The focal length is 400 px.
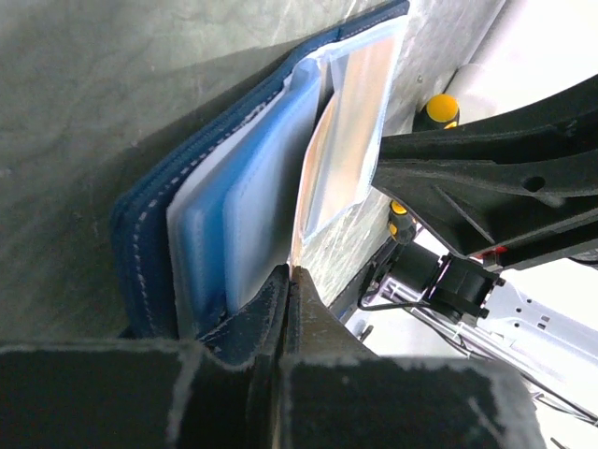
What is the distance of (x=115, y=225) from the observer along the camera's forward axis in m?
0.089

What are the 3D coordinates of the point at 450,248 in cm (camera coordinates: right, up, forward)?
(8.6, -1.4, 22.6)

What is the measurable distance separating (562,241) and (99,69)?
0.700 ft

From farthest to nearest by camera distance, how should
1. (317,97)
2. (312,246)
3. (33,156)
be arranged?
(312,246) → (317,97) → (33,156)

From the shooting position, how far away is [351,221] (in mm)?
288

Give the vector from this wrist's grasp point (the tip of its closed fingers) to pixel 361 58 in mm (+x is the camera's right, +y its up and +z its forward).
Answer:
(25, 80, 1)

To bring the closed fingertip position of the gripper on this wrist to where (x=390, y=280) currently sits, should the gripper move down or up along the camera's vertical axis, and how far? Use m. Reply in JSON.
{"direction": "down", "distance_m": 0.060}

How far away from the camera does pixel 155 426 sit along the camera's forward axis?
0.030m

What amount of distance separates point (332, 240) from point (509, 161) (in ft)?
0.388

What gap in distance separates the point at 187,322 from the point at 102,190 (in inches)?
1.70

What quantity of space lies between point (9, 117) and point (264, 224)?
7.3cm

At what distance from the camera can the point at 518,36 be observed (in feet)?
1.131

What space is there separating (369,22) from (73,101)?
0.360ft

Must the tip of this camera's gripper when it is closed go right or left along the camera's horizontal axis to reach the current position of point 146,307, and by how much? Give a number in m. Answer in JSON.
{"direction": "left", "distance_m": 0.036}

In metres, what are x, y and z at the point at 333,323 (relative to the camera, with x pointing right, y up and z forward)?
(0.008, -0.022, 0.092)

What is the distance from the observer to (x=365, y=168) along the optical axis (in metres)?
0.188

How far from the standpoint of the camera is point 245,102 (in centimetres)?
10.7

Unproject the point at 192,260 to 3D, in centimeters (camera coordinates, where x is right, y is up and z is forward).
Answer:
(-2.6, -0.9, 9.9)

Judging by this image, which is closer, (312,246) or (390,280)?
(312,246)

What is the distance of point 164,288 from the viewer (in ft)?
0.333

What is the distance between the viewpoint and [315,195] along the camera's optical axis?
0.158 meters

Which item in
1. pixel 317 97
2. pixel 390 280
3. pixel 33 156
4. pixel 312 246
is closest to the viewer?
pixel 33 156

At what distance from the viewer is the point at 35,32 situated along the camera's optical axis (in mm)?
58

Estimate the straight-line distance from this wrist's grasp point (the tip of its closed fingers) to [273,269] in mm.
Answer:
12

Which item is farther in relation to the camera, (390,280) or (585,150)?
(390,280)

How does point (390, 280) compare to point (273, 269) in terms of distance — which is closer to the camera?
point (273, 269)

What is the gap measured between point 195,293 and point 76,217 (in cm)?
3.6
